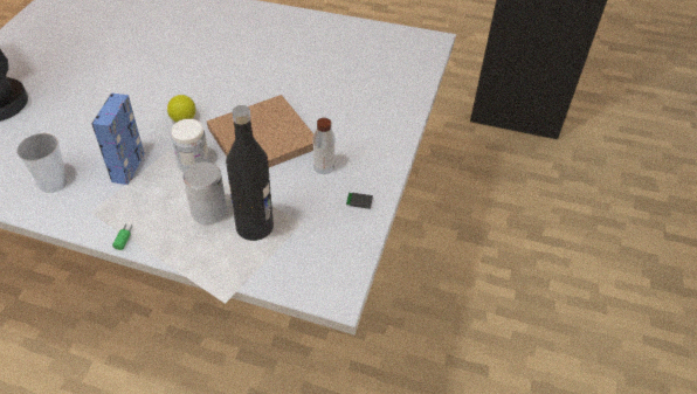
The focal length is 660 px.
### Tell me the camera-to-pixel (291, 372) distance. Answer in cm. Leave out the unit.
182

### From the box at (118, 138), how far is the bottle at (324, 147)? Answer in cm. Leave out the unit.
42

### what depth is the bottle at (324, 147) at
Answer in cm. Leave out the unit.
135

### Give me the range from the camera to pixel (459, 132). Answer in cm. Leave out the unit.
250

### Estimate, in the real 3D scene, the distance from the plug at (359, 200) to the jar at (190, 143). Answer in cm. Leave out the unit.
37

